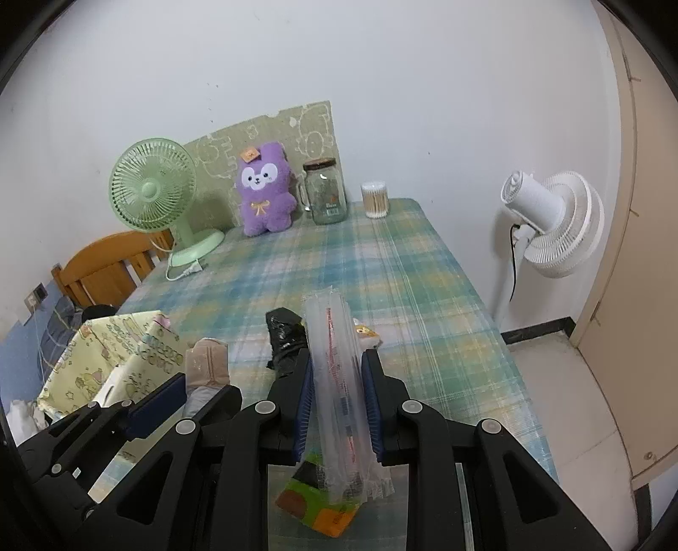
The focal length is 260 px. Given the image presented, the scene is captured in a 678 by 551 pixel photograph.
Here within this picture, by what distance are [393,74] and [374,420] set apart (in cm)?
68.2

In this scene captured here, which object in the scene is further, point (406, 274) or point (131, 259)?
point (131, 259)

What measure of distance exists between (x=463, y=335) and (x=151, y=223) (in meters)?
0.624

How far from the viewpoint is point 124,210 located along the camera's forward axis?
0.419m

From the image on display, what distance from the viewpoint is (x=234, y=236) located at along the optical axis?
637mm

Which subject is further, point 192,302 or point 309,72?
point 309,72

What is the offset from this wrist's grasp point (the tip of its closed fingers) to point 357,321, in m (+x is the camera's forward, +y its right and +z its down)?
(0.179, 0.023, -0.001)

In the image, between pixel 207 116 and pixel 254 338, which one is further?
pixel 207 116

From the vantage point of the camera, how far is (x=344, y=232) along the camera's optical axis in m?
0.523

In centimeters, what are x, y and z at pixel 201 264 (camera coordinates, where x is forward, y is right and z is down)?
(54.1, -31.1, -6.1)

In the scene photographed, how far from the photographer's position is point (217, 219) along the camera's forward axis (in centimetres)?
68.6

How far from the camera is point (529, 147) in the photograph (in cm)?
51.5

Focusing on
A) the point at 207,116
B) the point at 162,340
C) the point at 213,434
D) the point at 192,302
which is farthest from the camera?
the point at 207,116

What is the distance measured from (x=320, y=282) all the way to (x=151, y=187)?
41.7cm

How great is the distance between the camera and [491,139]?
1.718ft

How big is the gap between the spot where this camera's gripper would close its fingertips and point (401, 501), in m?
0.131

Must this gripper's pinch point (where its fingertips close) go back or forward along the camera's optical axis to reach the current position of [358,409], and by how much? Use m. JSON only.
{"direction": "back", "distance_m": 0.026}

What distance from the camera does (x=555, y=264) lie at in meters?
0.441

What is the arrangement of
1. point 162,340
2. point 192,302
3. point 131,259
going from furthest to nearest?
point 131,259, point 192,302, point 162,340

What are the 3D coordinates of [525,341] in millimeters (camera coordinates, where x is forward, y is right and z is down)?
(1018, 920, 246)

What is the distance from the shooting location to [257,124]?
1.750ft

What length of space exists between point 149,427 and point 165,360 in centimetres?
13.9

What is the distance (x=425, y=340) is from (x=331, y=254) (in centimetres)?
24.6

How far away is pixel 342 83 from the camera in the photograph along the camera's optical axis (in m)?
0.472

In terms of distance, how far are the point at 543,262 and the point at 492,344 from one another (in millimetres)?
420

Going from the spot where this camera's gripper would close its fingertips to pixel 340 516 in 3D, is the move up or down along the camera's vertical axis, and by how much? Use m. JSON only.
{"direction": "down", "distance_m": 0.113}

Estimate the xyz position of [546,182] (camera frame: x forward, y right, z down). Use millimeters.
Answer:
(487, 564, -295)
